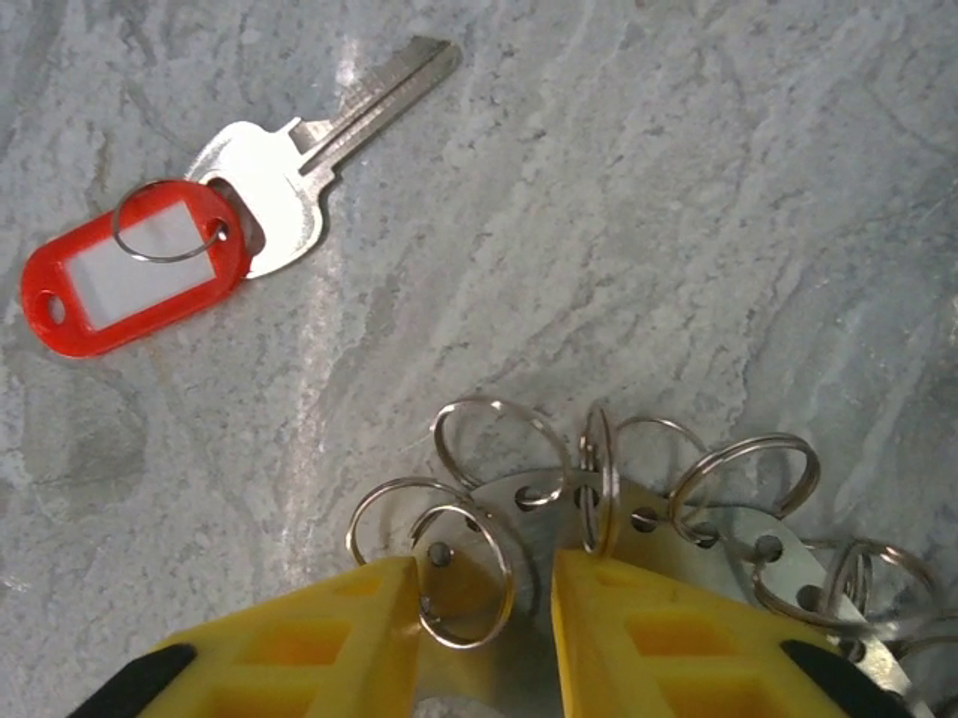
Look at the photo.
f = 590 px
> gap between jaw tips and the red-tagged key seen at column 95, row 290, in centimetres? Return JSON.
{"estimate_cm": 8.8}
